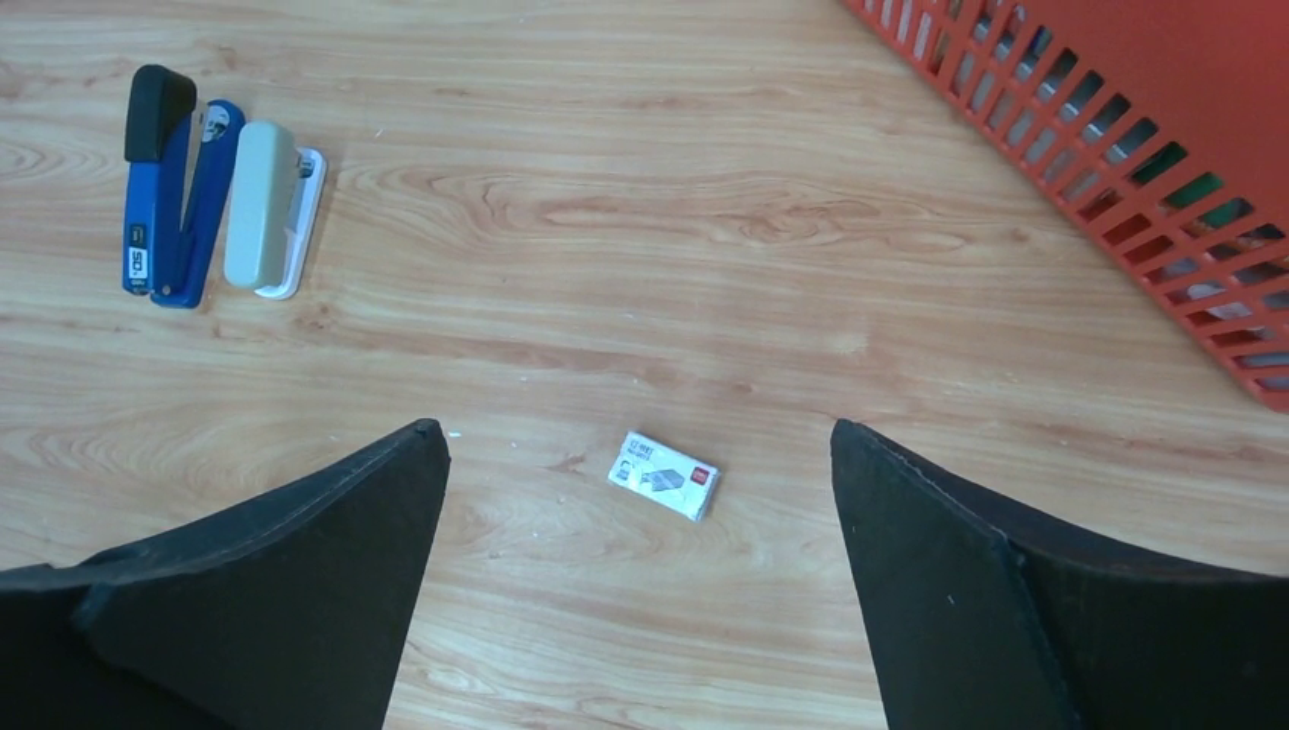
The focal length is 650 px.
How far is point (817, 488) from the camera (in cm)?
36.4
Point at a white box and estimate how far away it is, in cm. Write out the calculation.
Position in the image: (665, 475)
Edge pixels: (619, 455), (710, 496)
Apparent size = sqrt((710 - 619)^2 + (496 - 455)^2) = 100 px
Physical size: about 5.5 cm
Depth = focal length * physical size / apparent size = 650 * 5.5 / 100 = 35.8 cm
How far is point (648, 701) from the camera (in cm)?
35.3
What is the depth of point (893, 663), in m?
0.11
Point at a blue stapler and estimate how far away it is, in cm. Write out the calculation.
Position in the image: (167, 236)
Edge pixels: (142, 294), (193, 84)
Apparent size = sqrt((193 - 142)^2 + (294 - 84)^2) = 216 px
Physical size: about 14.3 cm
Depth = focal length * physical size / apparent size = 650 * 14.3 / 216 = 43.0 cm
